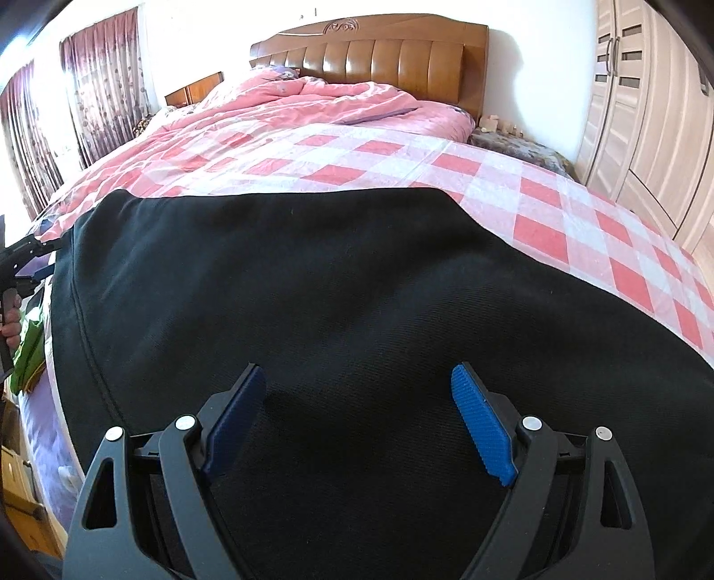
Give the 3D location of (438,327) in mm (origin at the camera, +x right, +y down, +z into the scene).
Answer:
(38, 15, 131)

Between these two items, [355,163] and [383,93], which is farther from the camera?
[383,93]

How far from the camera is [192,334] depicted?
14.7 centimetres

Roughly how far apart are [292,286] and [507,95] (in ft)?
5.535

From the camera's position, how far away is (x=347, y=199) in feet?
0.651

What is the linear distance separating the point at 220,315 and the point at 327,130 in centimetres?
40.7

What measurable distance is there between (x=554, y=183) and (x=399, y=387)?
35.4 centimetres

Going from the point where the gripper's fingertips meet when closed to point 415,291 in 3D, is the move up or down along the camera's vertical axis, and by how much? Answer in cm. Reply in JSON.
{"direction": "up", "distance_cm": 3.9}

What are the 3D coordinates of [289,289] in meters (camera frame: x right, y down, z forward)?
(-0.041, -0.004, 0.160)

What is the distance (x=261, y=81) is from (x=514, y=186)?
162.2 cm

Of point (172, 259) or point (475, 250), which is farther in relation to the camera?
point (172, 259)

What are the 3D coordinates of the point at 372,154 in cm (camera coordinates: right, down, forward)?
(1.7, -18.4, 32.6)

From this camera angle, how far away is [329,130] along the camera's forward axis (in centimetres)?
42.3

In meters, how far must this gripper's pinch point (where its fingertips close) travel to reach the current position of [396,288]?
0.051

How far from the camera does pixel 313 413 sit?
0.371ft

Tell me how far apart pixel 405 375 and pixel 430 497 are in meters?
0.056

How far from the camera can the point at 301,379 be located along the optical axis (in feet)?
0.407

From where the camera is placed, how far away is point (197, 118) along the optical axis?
35.77 inches

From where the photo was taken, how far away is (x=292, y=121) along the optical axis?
0.734 metres

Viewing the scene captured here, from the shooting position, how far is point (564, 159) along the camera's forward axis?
1.067 m

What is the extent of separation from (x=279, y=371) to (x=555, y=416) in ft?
0.452

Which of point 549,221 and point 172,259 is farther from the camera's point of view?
point 549,221

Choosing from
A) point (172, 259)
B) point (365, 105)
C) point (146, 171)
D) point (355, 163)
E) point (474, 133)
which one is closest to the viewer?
point (172, 259)

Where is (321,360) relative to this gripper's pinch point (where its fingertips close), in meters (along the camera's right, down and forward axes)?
(-0.020, -0.006, 0.001)

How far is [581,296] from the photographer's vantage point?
13.5cm

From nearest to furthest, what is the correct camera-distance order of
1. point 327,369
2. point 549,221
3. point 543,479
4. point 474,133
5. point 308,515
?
point 543,479 < point 308,515 < point 327,369 < point 549,221 < point 474,133

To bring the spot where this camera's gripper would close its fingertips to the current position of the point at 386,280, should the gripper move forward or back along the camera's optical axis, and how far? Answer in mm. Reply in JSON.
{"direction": "forward", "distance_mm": 28}
